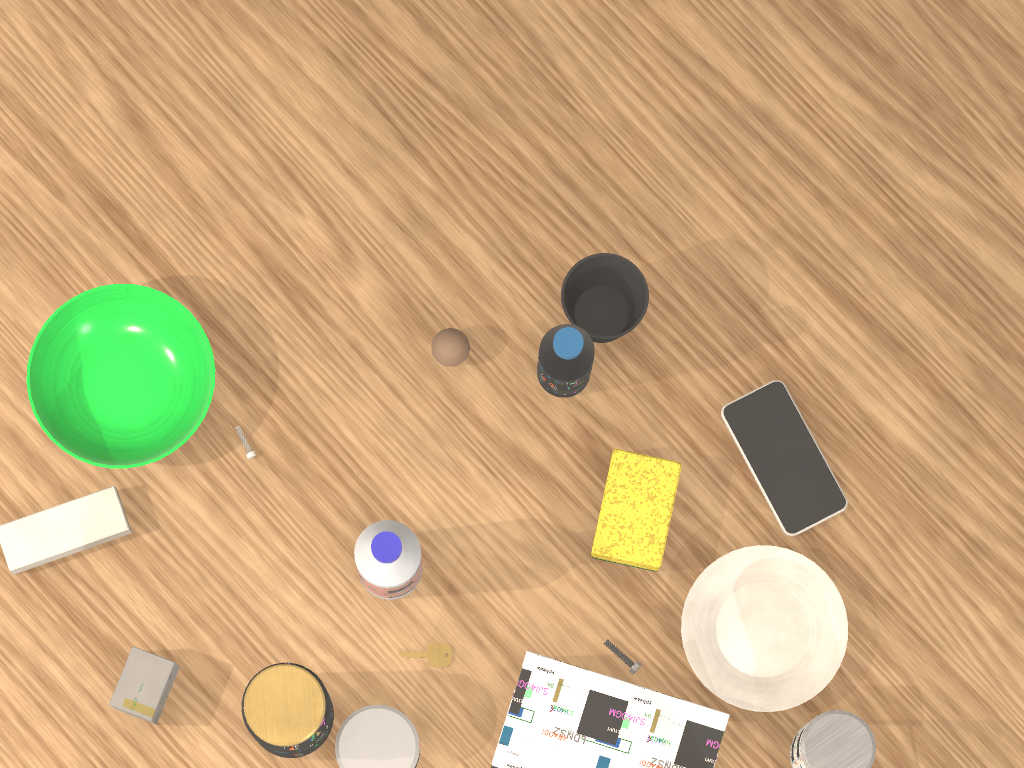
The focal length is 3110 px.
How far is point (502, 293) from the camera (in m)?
3.230
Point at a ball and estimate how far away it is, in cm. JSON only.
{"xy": [450, 347], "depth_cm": 317.8}
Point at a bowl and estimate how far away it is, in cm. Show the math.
Position in the image: (120, 376)
Opposite edges: (27, 376), (214, 376)
Size in pixels = 214 - 27 = 187 px
Physical size ≈ 18.9 cm
Distance = focal length · physical size / size in pixels = 3110 · 18.9 / 187 = 314.3 cm
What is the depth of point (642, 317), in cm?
314.1
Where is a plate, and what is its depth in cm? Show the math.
Position in the image: (764, 628)
Opposite edges: (681, 628), (847, 628)
Size in pixels = 847 - 681 = 166 px
Physical size ≈ 16.8 cm
Distance = focal length · physical size / size in pixels = 3110 · 16.8 / 166 = 314.7 cm
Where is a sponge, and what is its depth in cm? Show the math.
Position in the image: (636, 510)
Opposite edges: (624, 564), (648, 455)
Size in pixels = √((648 - 624)² + (564 - 455)²) = 112 px
Physical size ≈ 11.4 cm
Distance = focal length · physical size / size in pixels = 3110 · 11.4 / 112 = 316.6 cm
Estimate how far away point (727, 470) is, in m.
3.198
